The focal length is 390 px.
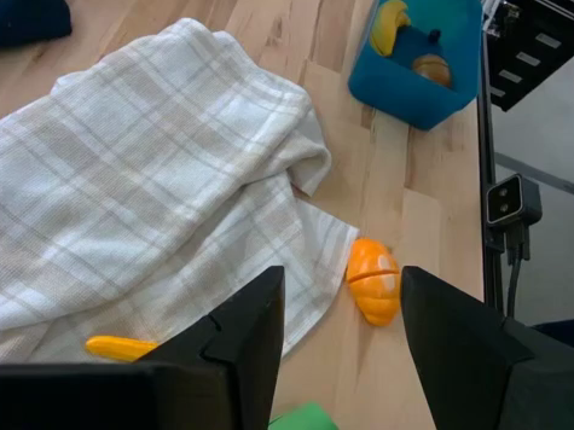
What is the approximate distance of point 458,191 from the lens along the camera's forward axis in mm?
414

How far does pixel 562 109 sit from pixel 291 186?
7.796 ft

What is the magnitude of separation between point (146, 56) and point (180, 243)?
164 mm

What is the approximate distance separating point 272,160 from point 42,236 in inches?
6.82

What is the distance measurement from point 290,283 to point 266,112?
153mm

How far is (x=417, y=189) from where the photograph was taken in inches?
15.71

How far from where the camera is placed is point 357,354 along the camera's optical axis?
310mm

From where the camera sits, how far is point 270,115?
1.158 feet

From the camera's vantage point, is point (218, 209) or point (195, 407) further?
point (218, 209)

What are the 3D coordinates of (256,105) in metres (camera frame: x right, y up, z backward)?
(-0.027, 0.099, -0.359)

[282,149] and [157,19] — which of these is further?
[157,19]

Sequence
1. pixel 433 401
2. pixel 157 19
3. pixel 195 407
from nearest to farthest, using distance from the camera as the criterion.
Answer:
pixel 195 407 → pixel 433 401 → pixel 157 19

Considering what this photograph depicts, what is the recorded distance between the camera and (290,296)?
31.0 centimetres

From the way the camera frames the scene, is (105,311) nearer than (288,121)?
Yes

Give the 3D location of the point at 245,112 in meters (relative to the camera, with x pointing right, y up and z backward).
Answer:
(-0.036, 0.091, -0.353)

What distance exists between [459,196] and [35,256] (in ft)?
1.252

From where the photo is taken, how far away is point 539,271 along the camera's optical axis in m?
1.536

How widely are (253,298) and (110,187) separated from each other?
243 mm

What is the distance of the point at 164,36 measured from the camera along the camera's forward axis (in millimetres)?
347

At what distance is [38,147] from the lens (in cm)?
27.9

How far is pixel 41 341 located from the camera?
0.808 feet

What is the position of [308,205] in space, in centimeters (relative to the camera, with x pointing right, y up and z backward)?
(2.0, 0.8, -34.9)

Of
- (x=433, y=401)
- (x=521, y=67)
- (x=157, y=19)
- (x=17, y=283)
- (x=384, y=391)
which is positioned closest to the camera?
(x=433, y=401)
